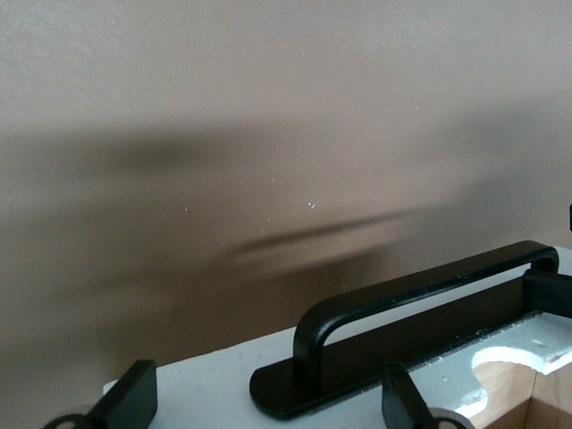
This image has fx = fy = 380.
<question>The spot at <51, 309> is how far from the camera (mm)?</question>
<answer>249 mm.</answer>
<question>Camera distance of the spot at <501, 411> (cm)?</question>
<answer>31.6 cm.</answer>
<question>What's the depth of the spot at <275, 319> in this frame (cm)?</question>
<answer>34.0 cm.</answer>
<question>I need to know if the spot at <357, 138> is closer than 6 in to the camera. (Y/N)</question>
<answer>N.</answer>
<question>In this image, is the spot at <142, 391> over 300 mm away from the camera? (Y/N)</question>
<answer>N.</answer>
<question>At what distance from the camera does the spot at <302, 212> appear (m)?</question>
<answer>0.319 m.</answer>
